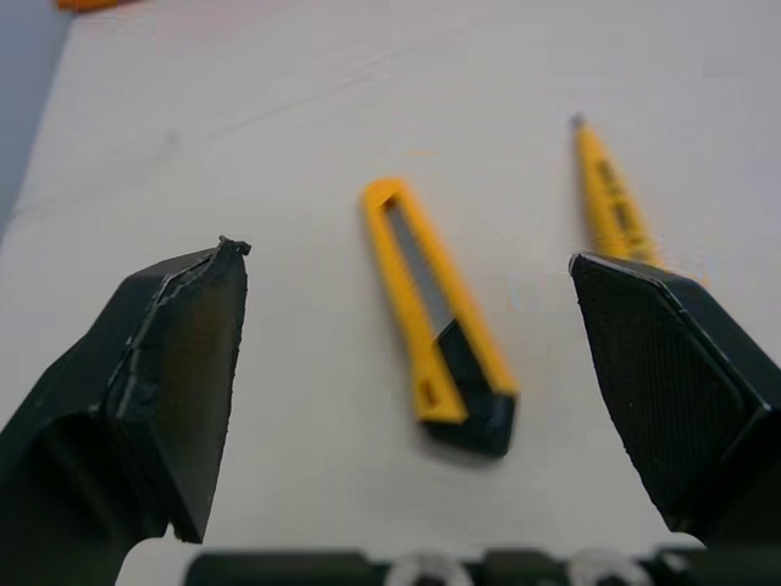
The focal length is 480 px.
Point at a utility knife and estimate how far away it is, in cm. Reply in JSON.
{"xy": [439, 319], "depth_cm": 20.1}
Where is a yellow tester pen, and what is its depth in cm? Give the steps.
Position in the image: (614, 203)
Edge pixels: (584, 207), (627, 188)
Span in the image = sqrt((627 - 584)^2 + (207 - 188)^2) = 47 px
Physical span: about 2.2 cm
Distance from the camera = focal length * physical span / span in the image = 480 * 2.2 / 47 = 22.5 cm
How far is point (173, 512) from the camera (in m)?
0.063
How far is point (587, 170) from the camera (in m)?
0.245
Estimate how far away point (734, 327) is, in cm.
6.4
